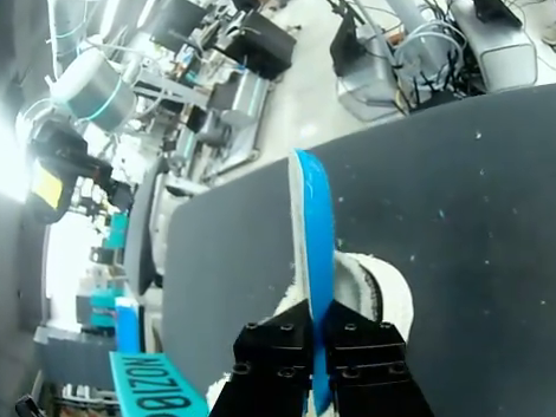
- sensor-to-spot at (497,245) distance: 10.5 centimetres
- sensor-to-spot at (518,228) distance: 9.6 centimetres
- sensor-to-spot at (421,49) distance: 67.9 centimetres
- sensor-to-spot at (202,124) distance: 223.4 centimetres
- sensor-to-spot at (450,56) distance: 62.8 centimetres
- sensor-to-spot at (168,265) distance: 58.8 centimetres
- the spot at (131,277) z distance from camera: 126.6 centimetres
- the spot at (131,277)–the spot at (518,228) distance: 160.1 centimetres
